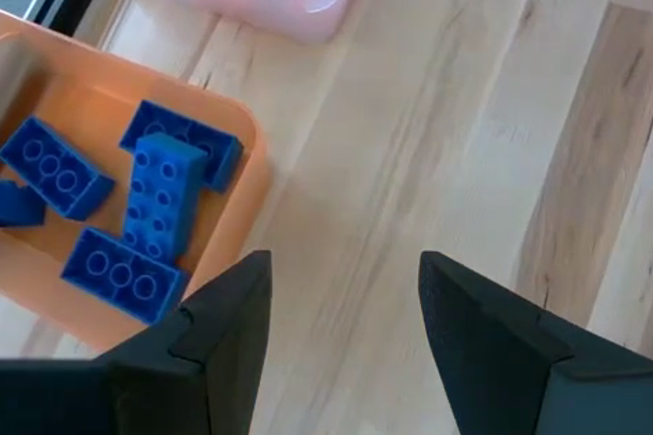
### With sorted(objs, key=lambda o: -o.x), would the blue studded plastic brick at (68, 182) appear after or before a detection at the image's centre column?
After.

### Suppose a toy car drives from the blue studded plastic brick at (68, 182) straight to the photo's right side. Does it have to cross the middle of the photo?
Yes.

